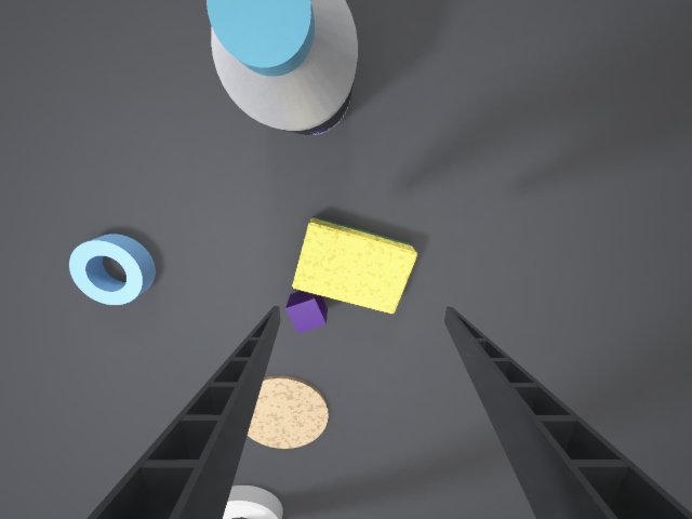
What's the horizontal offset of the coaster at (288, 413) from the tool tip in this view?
6.8 centimetres to the left.
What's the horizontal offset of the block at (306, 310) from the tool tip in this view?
4.0 centimetres to the left.
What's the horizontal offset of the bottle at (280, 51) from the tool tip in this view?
2.8 centimetres to the left.
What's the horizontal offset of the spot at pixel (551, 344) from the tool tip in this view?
19.4 centimetres to the right.
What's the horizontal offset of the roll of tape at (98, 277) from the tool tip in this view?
21.6 centimetres to the left.
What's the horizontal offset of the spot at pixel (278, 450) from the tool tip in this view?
8.3 centimetres to the left.
